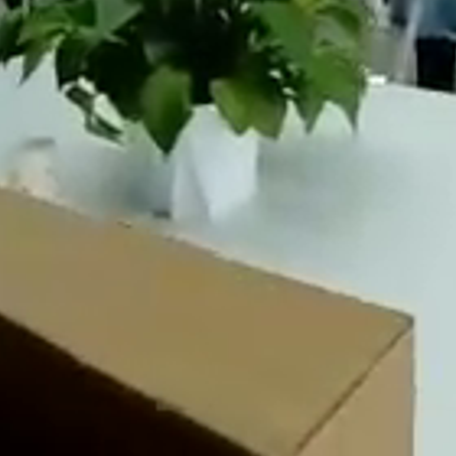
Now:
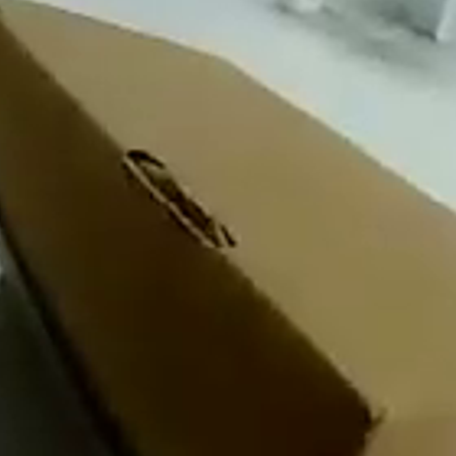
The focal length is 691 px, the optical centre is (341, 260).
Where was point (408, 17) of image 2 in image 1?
[143, 200]
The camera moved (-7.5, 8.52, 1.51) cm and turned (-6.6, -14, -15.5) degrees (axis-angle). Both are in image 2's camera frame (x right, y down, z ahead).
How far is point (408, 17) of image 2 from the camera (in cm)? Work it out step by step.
Same point in image 1: (143, 200)
Lens distortion: too large to triangulate
Estimated depth ≈ 75.2 cm
